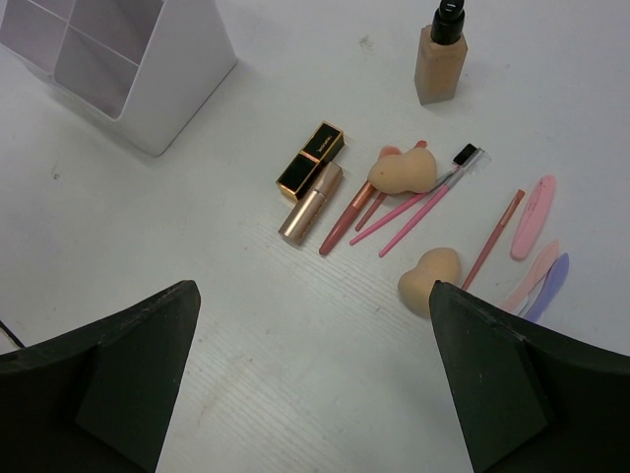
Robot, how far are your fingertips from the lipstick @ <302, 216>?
188 millimetres
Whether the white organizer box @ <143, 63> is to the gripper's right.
no
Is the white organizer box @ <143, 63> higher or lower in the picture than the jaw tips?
higher
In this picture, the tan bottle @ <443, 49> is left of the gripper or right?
right
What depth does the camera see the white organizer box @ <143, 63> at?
314 millimetres
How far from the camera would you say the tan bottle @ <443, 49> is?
304 millimetres
